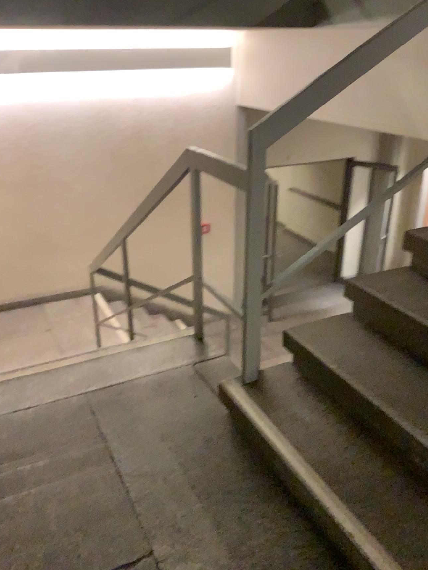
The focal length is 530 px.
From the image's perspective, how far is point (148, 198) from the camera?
8.87ft

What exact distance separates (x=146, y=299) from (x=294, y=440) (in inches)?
66.1

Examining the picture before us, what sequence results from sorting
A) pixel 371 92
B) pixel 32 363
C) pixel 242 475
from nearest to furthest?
pixel 242 475
pixel 32 363
pixel 371 92

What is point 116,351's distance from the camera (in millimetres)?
2547

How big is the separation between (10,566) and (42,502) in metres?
0.24

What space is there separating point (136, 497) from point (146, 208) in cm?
153

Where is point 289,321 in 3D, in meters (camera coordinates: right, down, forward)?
(0.31, 0.15, 2.16)

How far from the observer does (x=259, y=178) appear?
171 cm

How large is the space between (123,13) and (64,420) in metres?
3.16

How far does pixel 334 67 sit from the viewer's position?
1.65 metres

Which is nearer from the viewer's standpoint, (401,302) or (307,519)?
(307,519)

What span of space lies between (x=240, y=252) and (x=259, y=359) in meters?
0.47

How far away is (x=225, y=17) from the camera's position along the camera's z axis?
4.20 metres

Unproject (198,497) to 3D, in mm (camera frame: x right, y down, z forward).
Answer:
(-52, 694, 1723)

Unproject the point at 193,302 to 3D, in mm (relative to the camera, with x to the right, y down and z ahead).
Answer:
(-94, 78, 2394)

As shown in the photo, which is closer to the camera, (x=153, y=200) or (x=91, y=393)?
(x=91, y=393)

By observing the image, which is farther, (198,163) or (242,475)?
(198,163)

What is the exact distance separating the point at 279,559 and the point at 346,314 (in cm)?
104

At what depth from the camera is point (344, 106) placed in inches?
188

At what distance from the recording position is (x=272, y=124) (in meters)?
1.65

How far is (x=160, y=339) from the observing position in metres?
2.71

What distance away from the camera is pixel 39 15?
12.9 ft

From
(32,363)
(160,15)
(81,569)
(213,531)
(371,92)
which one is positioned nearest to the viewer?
(81,569)
